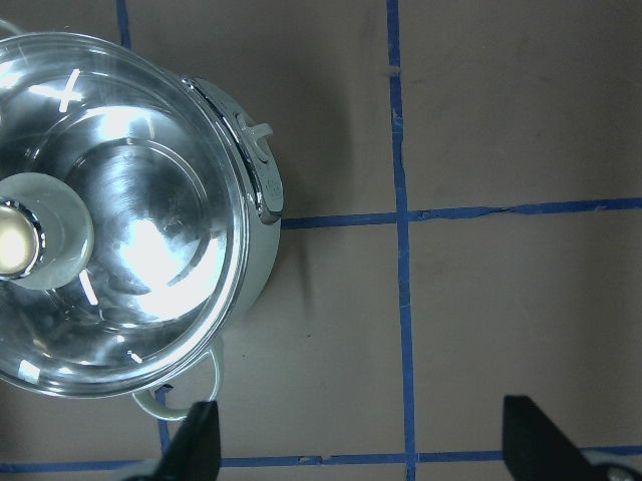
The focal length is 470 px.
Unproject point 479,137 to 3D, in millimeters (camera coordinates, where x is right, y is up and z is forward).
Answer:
(140, 92, 416)

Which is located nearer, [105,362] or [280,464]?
[105,362]

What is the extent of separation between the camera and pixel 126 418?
1.545ft

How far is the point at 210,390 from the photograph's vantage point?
18.16 inches

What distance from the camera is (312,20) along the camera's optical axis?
0.412 meters

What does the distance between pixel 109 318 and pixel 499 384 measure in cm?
35.2

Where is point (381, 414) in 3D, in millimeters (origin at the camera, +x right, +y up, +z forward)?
(57, -169, 453)

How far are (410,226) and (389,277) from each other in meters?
0.051

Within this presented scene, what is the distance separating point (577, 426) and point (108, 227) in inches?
18.16

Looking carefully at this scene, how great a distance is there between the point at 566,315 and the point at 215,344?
318 mm

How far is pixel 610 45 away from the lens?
40.0 cm

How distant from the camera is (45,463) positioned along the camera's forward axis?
1.584 feet

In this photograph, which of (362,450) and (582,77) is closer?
(582,77)

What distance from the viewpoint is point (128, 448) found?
47.5 centimetres

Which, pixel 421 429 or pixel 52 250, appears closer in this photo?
pixel 52 250

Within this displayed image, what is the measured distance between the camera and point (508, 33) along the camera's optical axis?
0.404 m

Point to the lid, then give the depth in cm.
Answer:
[150, 200], 37.6 cm

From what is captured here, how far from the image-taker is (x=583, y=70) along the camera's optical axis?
0.404 metres
